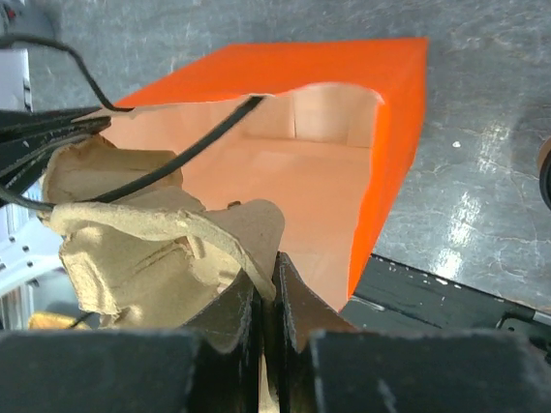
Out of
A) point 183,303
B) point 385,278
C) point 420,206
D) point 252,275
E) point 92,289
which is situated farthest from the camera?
point 385,278

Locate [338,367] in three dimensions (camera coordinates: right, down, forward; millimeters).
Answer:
(5, 14, 33)

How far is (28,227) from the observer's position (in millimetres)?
429

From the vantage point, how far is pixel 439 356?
0.107 ft

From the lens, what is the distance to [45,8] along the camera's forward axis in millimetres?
551

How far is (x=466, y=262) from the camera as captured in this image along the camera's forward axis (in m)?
0.43

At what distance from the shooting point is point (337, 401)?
31 mm

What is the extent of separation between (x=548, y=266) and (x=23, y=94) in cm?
79.5

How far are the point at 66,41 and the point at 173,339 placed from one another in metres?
0.65

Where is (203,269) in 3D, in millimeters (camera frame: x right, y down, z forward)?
(-35, 31, 186)

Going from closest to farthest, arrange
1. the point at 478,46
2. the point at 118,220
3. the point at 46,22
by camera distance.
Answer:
the point at 118,220, the point at 478,46, the point at 46,22

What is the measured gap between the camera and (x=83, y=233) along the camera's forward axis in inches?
6.13

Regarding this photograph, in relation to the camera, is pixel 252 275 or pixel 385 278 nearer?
pixel 252 275

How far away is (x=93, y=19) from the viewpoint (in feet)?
1.72

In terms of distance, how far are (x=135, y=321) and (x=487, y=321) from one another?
16.13 inches

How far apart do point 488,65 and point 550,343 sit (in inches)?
11.97

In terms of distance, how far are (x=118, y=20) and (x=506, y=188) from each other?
0.52 meters

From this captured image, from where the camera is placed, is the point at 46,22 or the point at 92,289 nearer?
the point at 92,289

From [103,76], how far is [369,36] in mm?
380

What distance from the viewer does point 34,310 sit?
30.25 inches

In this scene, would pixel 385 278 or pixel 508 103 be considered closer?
pixel 508 103

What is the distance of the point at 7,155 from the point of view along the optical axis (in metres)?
0.18

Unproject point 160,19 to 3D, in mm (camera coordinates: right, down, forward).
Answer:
(-149, -242, 486)
